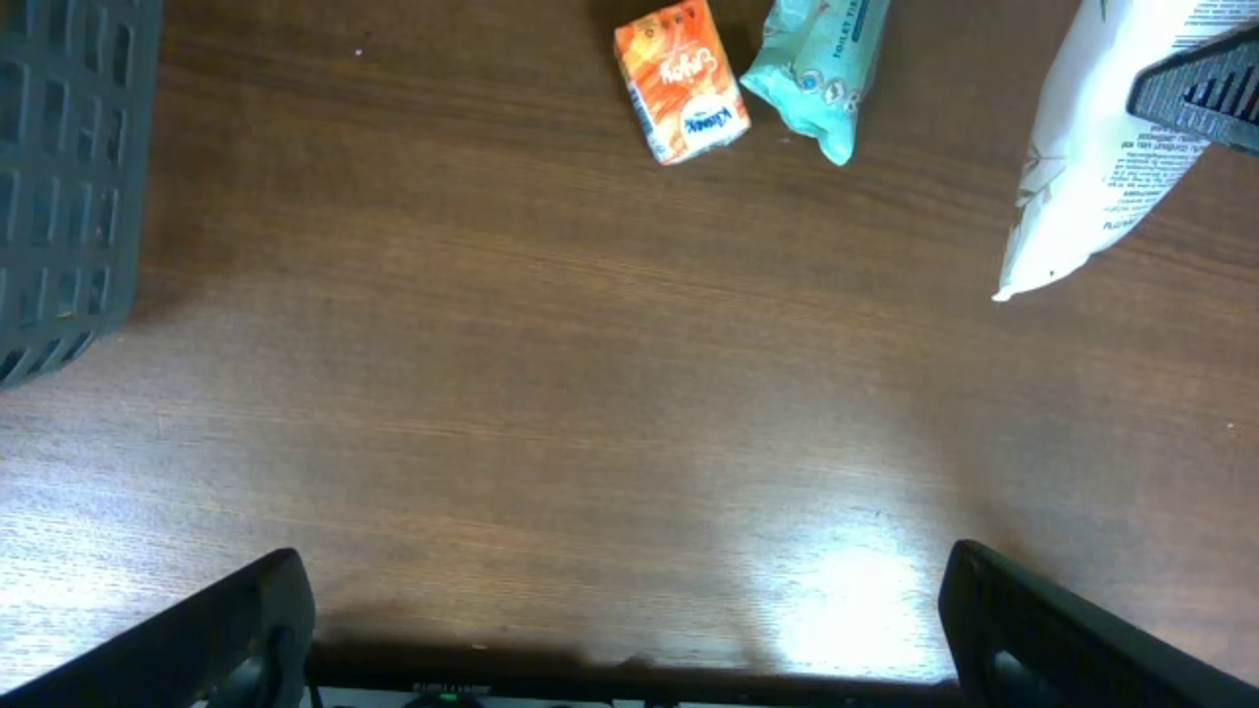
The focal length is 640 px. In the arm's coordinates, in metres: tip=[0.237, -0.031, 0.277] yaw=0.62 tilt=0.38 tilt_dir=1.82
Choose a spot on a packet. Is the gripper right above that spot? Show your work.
Packet: pixel (1108, 164)
Where the gripper would land: (557, 362)
Offset right in the image ≈ 0.213 m
Offset up in the image ≈ 0.096 m
Image right, in the arm's axes = (cos(yaw), sin(yaw)) = (cos(0.62), sin(0.62)) = (0.814, 0.581)
Image up, in the arm's axes = (-sin(yaw), cos(yaw)) = (-0.581, 0.814)
Move = offset right × image right + offset up × image up = 0.213 × (0.814, 0.581) + 0.096 × (-0.581, 0.814) = (0.118, 0.202) m
Goal = tip + move = (0.237, -0.031) + (0.118, 0.202) = (0.355, 0.171) m
Distance to move = √(0.118² + 0.202²) = 0.234 m
Lined up (within 0.02 m)? 0.234 ≥ 0.02, so no
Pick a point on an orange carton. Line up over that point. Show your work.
Orange carton: pixel (671, 56)
Where the gripper would land: (557, 362)
Offset right in the image ≈ 0.059 m
Offset up in the image ≈ 0.169 m
Image right, in the arm's axes = (cos(yaw), sin(yaw)) = (cos(0.62), sin(0.62)) = (0.814, 0.581)
Image up, in the arm's axes = (-sin(yaw), cos(yaw)) = (-0.581, 0.814)
Move = offset right × image right + offset up × image up = 0.059 × (0.814, 0.581) + 0.169 × (-0.581, 0.814) = (-0.050, 0.172) m
Goal = tip + move = (0.237, -0.031) + (-0.050, 0.172) = (0.187, 0.141) m
Distance to move = √((-0.050)² + 0.172²) = 0.179 m
Lined up already (within 0.02 m)? 0.179 ≥ 0.02, so no
